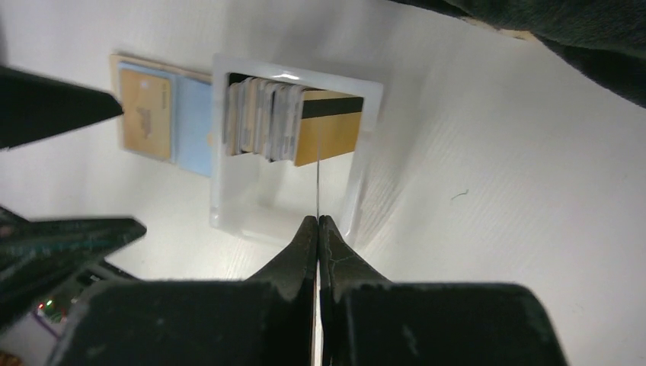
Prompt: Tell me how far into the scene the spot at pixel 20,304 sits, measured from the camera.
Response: 13.0 cm

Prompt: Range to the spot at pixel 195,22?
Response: 29.9 cm

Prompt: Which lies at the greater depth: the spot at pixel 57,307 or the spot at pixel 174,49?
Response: the spot at pixel 57,307

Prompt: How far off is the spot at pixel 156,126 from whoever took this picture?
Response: 34.8 cm

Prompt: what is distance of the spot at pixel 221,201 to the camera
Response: 27.4 cm

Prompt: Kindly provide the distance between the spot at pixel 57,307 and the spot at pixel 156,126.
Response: 36.4 cm

